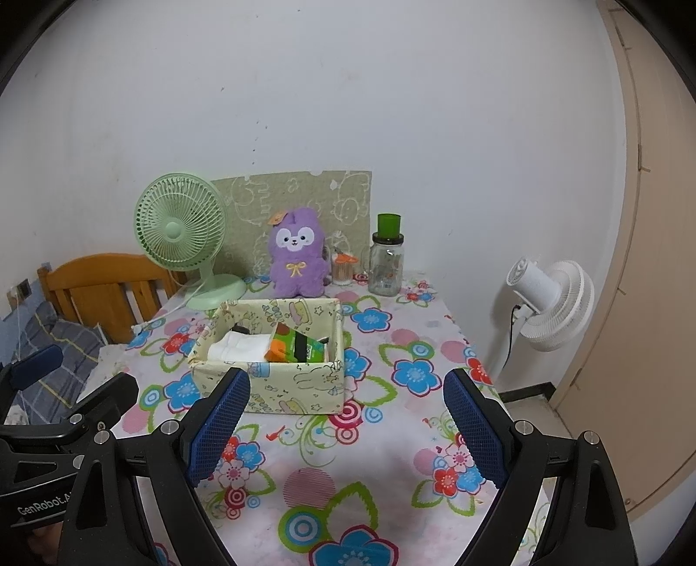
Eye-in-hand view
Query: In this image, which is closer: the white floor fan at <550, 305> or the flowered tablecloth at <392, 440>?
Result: The flowered tablecloth is nearer.
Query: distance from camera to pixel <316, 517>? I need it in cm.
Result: 21.0 cm from the camera.
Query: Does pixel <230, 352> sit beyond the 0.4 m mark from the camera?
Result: No.
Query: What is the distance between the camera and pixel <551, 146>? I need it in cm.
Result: 55.9 cm.
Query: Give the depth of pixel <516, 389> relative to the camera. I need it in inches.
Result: 43.0 in from the camera.
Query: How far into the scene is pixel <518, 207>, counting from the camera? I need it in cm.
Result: Looks like 66.4 cm.
